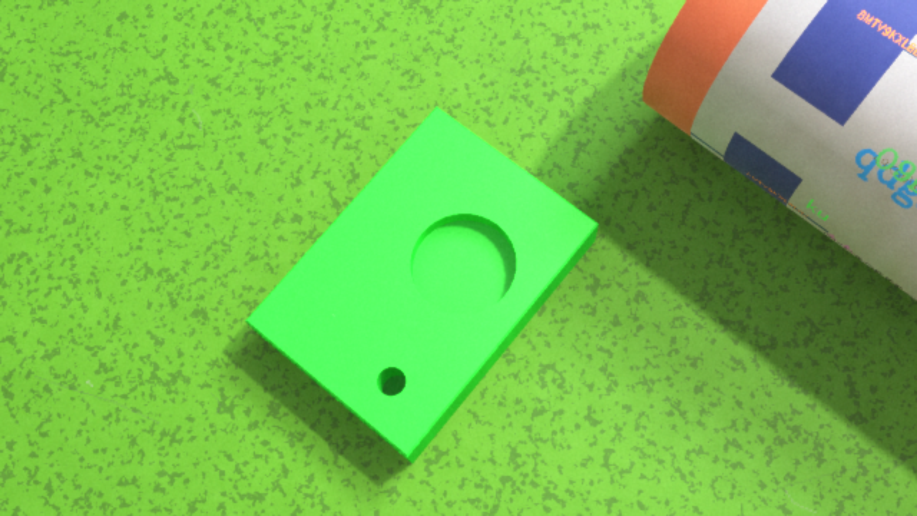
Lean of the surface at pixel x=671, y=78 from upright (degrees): 16
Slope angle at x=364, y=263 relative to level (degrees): 0
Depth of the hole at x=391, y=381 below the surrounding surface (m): 0.011
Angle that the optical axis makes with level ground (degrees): 72
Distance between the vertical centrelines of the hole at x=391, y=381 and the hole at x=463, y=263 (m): 0.035
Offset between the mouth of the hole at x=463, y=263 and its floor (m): 0.005
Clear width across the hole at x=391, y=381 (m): 0.007
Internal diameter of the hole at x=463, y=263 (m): 0.027
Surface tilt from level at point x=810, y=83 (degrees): 42
